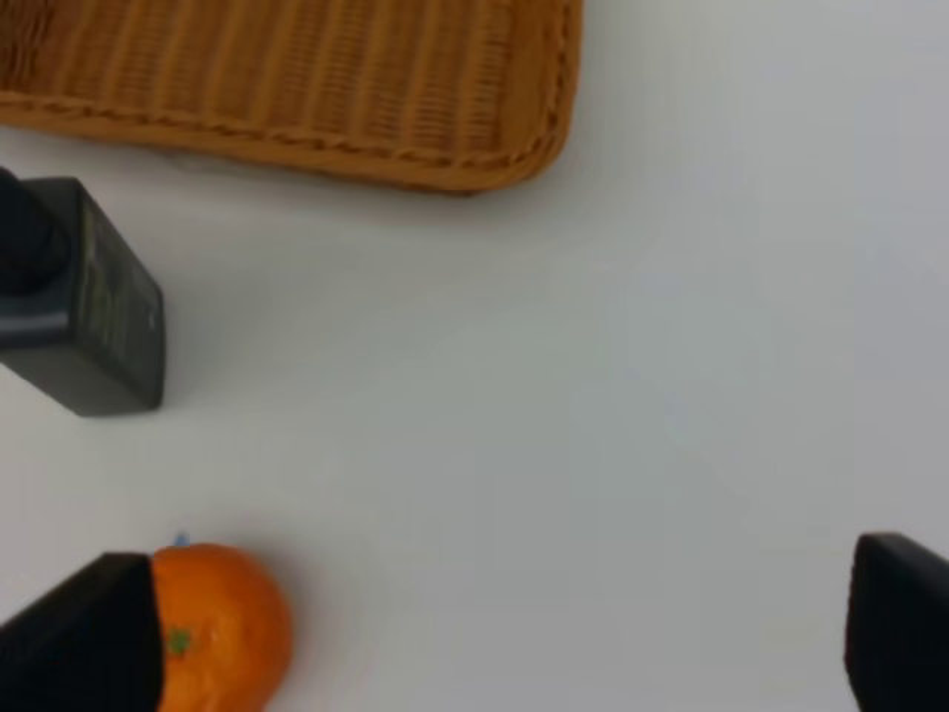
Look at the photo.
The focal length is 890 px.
What is the two-direction offset between the gripper axis and the orange located at column 224, row 631? [centimeters] No need to be exact.

9 cm to the left; 14 cm down

what depth is the orange located at column 224, row 631 at
[centimeters] No need to be exact.

32 cm

